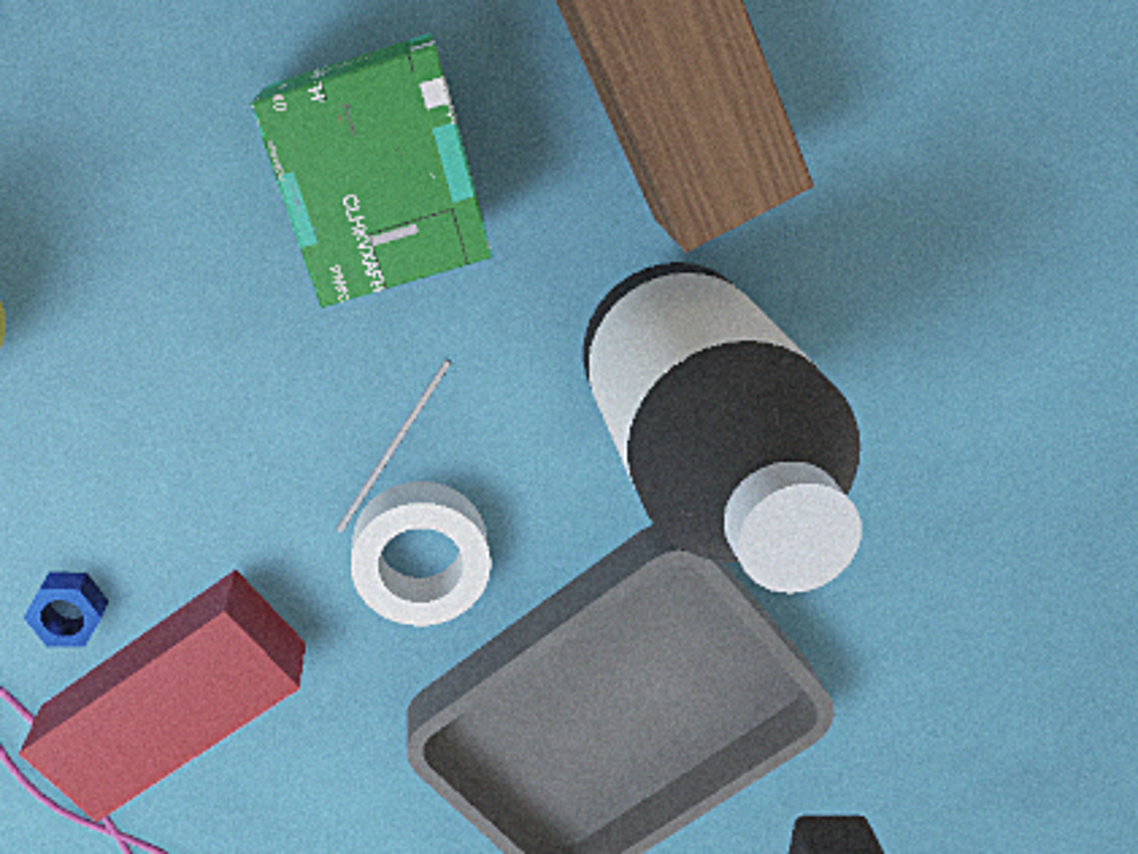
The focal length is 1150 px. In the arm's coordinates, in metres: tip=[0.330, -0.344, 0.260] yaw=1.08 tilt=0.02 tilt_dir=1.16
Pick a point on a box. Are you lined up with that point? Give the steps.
Box: at (374, 171)
Where the gripper would land: (375, 186)
Error right in the image ~ 0.000 m
Error up in the image ~ 0.004 m
Image right, in the arm's axes = (cos(yaw), sin(yaw)) = (cos(1.08), sin(1.08)) = (0.471, 0.882)
Image up, in the arm's axes = (-sin(yaw), cos(yaw)) = (-0.882, 0.471)
Move = error right * image right + error up * image up = 0.000 * (0.471, 0.882) + 0.004 * (-0.882, 0.471) = (-0.004, 0.002) m
Goal = tip + move = (0.330, -0.344) + (-0.004, 0.002) = (0.326, -0.342) m
Length of the move = sqrt((-0.004)**2 + 0.002**2) = 0.004 m
Lined up (within 0.02 m)? 0.004 < 0.02, so yes
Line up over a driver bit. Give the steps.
Driver bit: at (393, 444)
Where the gripper would land: (375, 186)
Error right in the image ~ 0.005 m
Error up in the image ~ -0.102 m
Image right, in the arm's axes = (cos(yaw), sin(yaw)) = (cos(1.08), sin(1.08)) = (0.471, 0.882)
Image up, in the arm's axes = (-sin(yaw), cos(yaw)) = (-0.882, 0.471)
Move = error right * image right + error up * image up = 0.005 * (0.471, 0.882) + (-0.102) * (-0.882, 0.471) = (0.092, -0.044) m
Goal = tip + move = (0.330, -0.344) + (0.092, -0.044) = (0.422, -0.388) m
Length of the move = sqrt(0.092**2 + (-0.044)**2) = 0.102 m
Lined up before the move (within 0.02 m)? 0.102 >= 0.02, so no
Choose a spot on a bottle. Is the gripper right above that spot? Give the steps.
Bottle: at (725, 425)
Where the gripper would land: (375, 186)
Error right in the image ~ 0.091 m
Error up in the image ~ -0.048 m
Image right, in the arm's axes = (cos(yaw), sin(yaw)) = (cos(1.08), sin(1.08)) = (0.471, 0.882)
Image up, in the arm's axes = (-sin(yaw), cos(yaw)) = (-0.882, 0.471)
Move = error right * image right + error up * image up = 0.091 * (0.471, 0.882) + (-0.048) * (-0.882, 0.471) = (0.085, 0.058) m
Goal = tip + move = (0.330, -0.344) + (0.085, 0.058) = (0.415, -0.286) m
Length of the move = sqrt(0.085**2 + 0.058**2) = 0.103 m
Lined up (within 0.02 m)? 0.103 >= 0.02, so no
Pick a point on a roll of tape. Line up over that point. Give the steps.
Roll of tape: at (409, 590)
Where the gripper would land: (375, 186)
Error right in the image ~ 0.010 m
Error up in the image ~ -0.159 m
Image right, in the arm's axes = (cos(yaw), sin(yaw)) = (cos(1.08), sin(1.08)) = (0.471, 0.882)
Image up, in the arm's axes = (-sin(yaw), cos(yaw)) = (-0.882, 0.471)
Move = error right * image right + error up * image up = 0.010 * (0.471, 0.882) + (-0.159) * (-0.882, 0.471) = (0.145, -0.066) m
Goal = tip + move = (0.330, -0.344) + (0.145, -0.066) = (0.475, -0.410) m
Length of the move = sqrt(0.145**2 + (-0.066)**2) = 0.159 m
Lined up before the move (within 0.02 m)? 0.159 >= 0.02, so no
